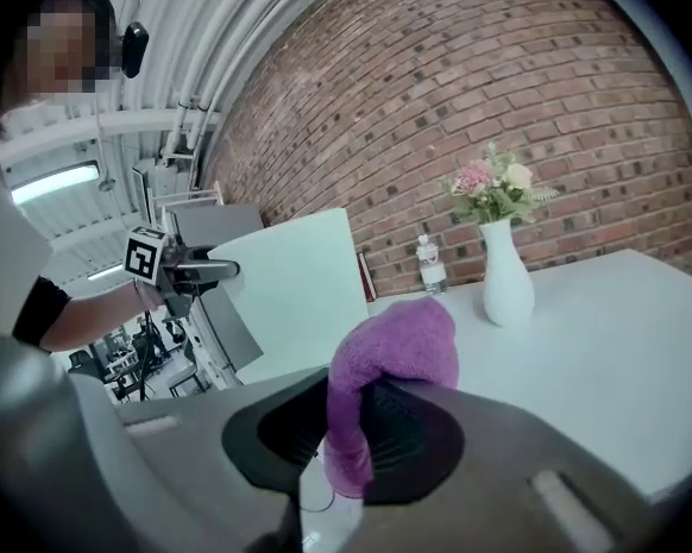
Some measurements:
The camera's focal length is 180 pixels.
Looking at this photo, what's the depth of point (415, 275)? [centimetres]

about 68.5 centimetres

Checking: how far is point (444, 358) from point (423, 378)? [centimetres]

about 1.7 centimetres

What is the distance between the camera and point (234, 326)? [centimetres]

about 82.1 centimetres

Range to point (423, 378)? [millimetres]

about 82 millimetres

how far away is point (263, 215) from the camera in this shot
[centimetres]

about 115.3 centimetres

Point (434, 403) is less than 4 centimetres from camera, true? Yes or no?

no

